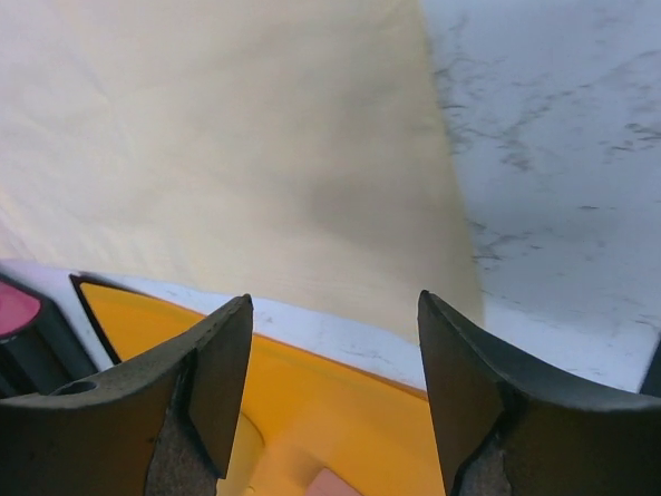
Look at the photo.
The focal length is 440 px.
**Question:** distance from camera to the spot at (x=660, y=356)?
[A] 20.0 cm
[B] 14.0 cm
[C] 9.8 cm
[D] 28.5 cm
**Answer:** B

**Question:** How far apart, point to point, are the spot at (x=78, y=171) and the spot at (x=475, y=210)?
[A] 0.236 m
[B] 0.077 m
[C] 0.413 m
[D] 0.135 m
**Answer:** A

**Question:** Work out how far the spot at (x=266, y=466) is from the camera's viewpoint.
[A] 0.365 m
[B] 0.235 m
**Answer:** A

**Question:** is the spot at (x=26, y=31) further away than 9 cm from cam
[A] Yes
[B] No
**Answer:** A

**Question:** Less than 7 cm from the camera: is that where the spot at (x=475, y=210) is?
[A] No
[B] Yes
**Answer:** A

